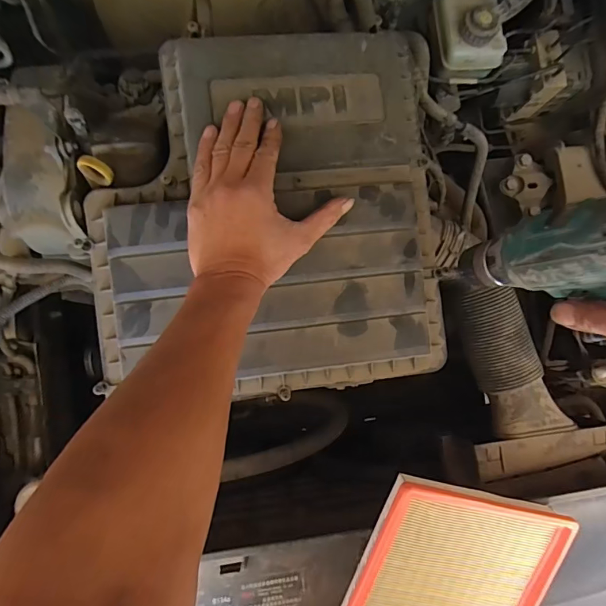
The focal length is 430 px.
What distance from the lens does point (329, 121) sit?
418mm

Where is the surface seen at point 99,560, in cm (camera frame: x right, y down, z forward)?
(-8.1, 10.2, 17.2)

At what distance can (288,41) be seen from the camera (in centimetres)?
41.4

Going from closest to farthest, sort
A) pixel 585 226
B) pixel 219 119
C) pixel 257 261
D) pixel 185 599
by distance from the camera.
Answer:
pixel 185 599 < pixel 585 226 < pixel 257 261 < pixel 219 119

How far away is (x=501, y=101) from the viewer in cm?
71.1

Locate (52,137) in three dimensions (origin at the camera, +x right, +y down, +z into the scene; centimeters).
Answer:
(-24.8, -16.4, 42.9)

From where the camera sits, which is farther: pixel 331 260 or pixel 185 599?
pixel 331 260

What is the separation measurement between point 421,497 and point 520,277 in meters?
0.219

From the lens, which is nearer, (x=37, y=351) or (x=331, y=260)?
(x=331, y=260)

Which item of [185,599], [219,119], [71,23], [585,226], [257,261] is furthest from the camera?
[71,23]

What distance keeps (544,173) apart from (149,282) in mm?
663

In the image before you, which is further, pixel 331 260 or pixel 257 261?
pixel 331 260

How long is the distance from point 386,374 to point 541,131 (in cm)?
61.7

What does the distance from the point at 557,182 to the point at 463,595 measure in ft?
2.021

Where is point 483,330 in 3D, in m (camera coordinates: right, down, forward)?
(0.209, 0.032, 0.502)

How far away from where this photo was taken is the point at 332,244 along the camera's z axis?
0.416 meters

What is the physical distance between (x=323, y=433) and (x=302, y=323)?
0.212 metres

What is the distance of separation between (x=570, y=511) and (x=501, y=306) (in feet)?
0.791

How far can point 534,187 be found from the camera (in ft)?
2.351

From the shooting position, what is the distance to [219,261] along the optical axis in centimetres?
37.1

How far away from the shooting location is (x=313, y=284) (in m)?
0.422

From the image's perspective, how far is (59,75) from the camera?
0.475m

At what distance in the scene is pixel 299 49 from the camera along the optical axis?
0.415m
